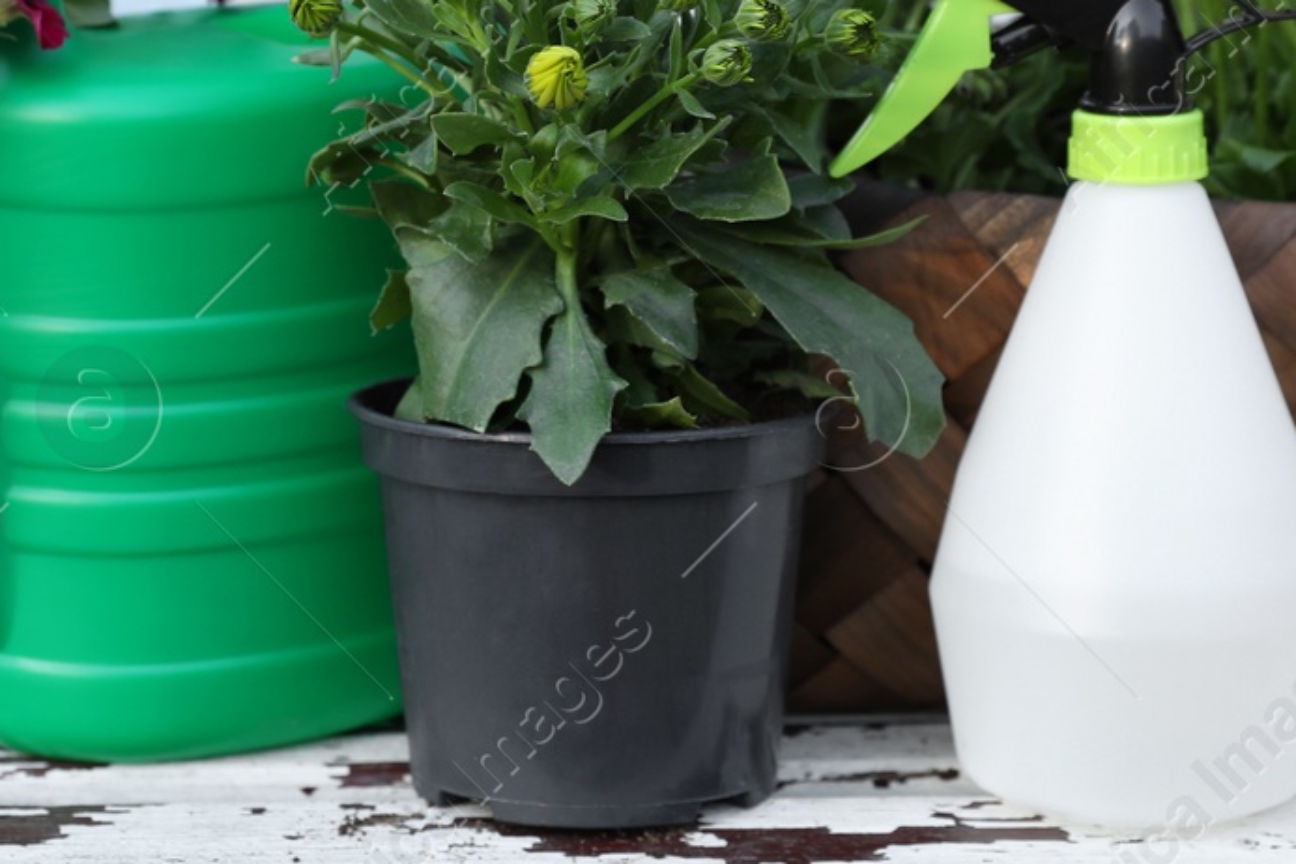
**Question:** To pick up the black plastic flower pot at column 591, row 614, how wide is it across (cm)? Leave out the unit.
**Answer:** 11.1

